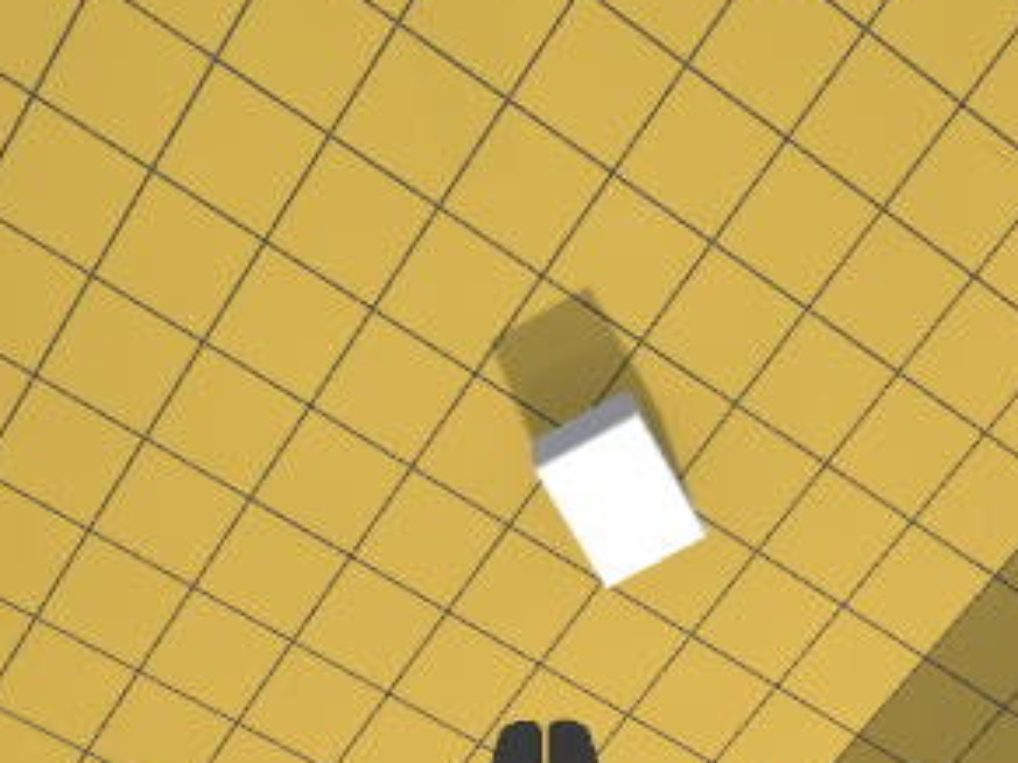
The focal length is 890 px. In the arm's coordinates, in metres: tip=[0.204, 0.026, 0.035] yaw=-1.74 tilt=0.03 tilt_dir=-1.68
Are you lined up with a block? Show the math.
Block: at (617, 488)
Going straight down, the gripper lands at: (531, 496)
Offset right in the image: about 0.020 m
Offset up in the image: about 0.009 m
Image right, in the arm's axes = (cos(yaw), sin(yaw)) = (cos(-1.74), sin(-1.74)) = (-0.168, -0.986)
Image up, in the arm's axes = (-sin(yaw), cos(yaw)) = (0.986, -0.168)
Move = offset right * image right + offset up * image up = 0.020 * (-0.168, -0.986) + 0.009 * (0.986, -0.168) = (0.006, -0.021) m
New position = tip + move = (0.204, 0.026) + (0.006, -0.021) = (0.210, 0.005) m
Distance to move = sqrt(0.006^2 + (-0.021)^2) = 0.022 m
Lined up (within 0.02 m)? 0.022 >= 0.02, so no
